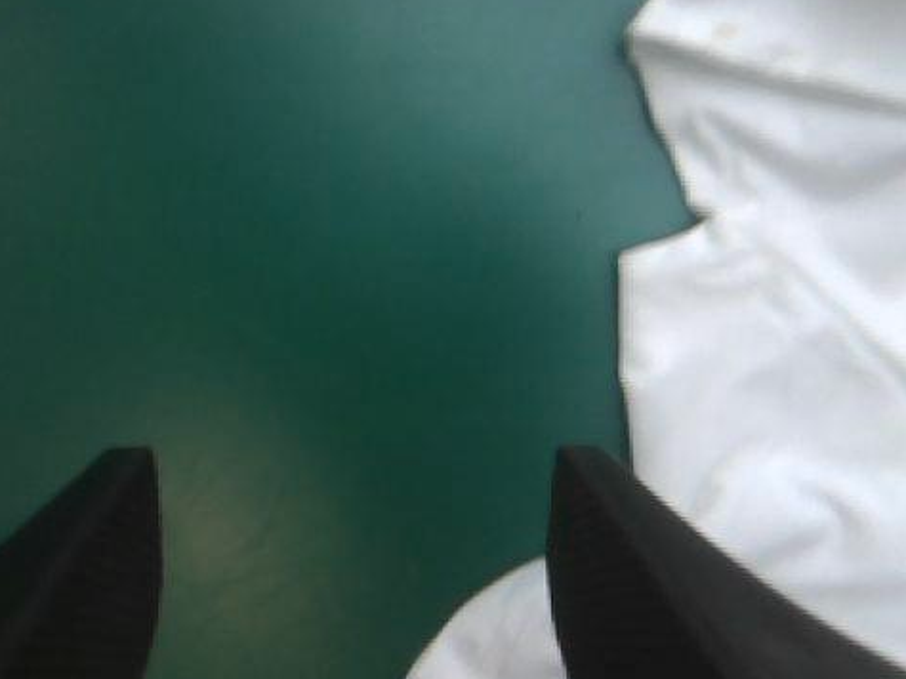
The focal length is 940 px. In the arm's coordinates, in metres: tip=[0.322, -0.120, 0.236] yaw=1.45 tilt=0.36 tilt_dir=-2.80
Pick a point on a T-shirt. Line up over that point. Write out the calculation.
T-shirt: at (800, 313)
Going straight down, the gripper lands at: (447, 348)
Error right in the image ≈ 0.095 m
Error up in the image ≈ 0.009 m
Image right, in the arm's axes = (cos(yaw), sin(yaw)) = (cos(1.45), sin(1.45)) = (0.121, 0.993)
Image up, in the arm's axes = (-sin(yaw), cos(yaw)) = (-0.993, 0.121)
Move = error right × image right + error up × image up = 0.095 × (0.121, 0.993) + 0.009 × (-0.993, 0.121) = (0.003, 0.095) m
Goal = tip + move = (0.322, -0.120) + (0.003, 0.095) = (0.325, -0.025) m
Length of the move = √(0.003² + 0.095²) = 0.095 m
Already lined up (within 0.02 m)? 0.095 ≥ 0.02, so no
